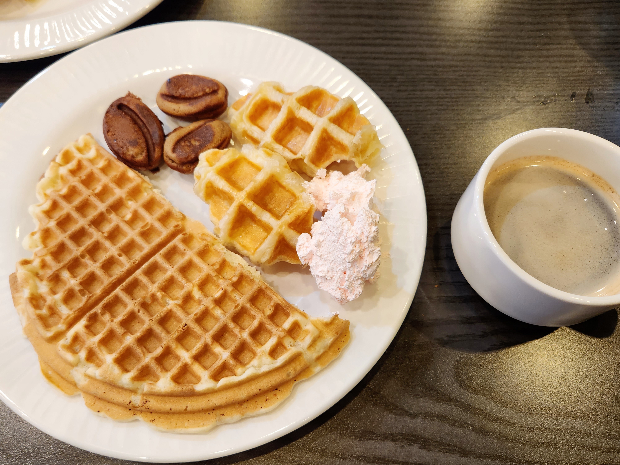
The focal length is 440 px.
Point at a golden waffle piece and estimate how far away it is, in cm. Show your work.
Location: (154, 304)
Endpoints: (30, 209), (286, 395)
Size in the image = √((286 - 30)² + (395 - 209)²) = 316 px
Physical size ≈ 16.9 cm
Depth = focal length × physical size / size in the image = 440 × 16.9 / 316 = 23.5 cm
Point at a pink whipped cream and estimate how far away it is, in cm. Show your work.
Location: (342, 234)
Endpoints: (342, 302), (343, 175)
Size in the image = √((343 - 342)² + (302 - 175)²) = 127 px
Physical size ≈ 6.5 cm
Depth = focal length × physical size / size in the image = 440 × 6.5 / 127 = 22.5 cm
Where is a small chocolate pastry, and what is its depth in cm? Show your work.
Location: (134, 133)
Endpoints: (117, 98), (151, 169)
Size in the image = √((151 - 117)² + (169 - 98)²) = 79 px
Physical size ≈ 4.6 cm
Depth = focal length × physical size / size in the image = 440 × 4.6 / 79 = 25.6 cm
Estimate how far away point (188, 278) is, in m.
0.248
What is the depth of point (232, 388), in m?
0.218
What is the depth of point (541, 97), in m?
0.307
